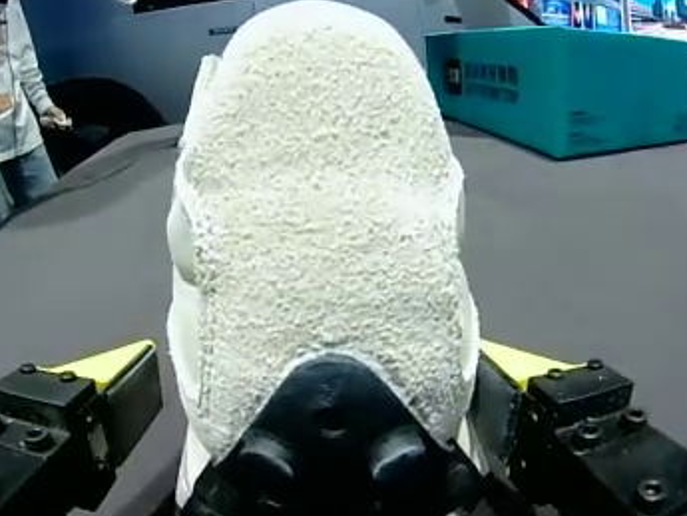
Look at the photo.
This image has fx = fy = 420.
| far object pixel (68, 94) vs pixel (502, 140) | pixel (68, 94) |
| range to pixel (666, 116) (cm) | 40.7 |
| pixel (401, 168) camera depth (cm) | 6.8 |
| more distant: pixel (150, 373) or pixel (345, 222) | pixel (150, 373) |
| pixel (150, 373) distance from pixel (345, 222) (cm) | 8.1 |
| distance camera to pixel (538, 353) (cm) | 16.3 |
